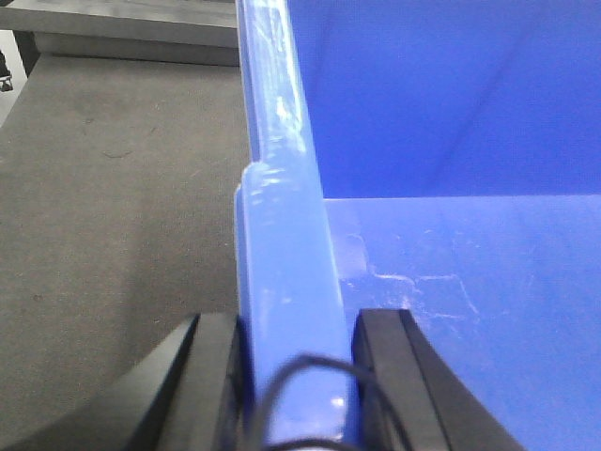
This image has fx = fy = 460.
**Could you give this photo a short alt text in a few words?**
Gripper jaws at a blue plastic edge

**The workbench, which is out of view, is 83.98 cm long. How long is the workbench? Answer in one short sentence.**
The workbench is 83.98 cm long.

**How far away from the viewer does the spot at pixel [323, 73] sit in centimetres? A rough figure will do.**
25

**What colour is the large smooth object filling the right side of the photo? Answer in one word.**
Blue

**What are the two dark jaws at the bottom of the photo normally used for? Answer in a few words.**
Gripping and picking things up

